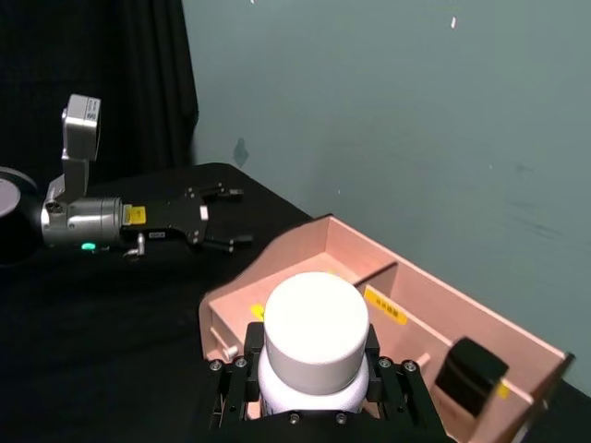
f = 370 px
sensor-to-surface at (x=493, y=144) distance = 436 millimeters
nearest pick (the surface at (x=385, y=65), the surface at (x=171, y=78)) = The surface at (x=385, y=65)
the surface at (x=467, y=95) depth (from camera) = 443 millimeters
the surface at (x=426, y=341) camera range = 320 millimeters
the surface at (x=356, y=361) range from camera = 118 millimeters
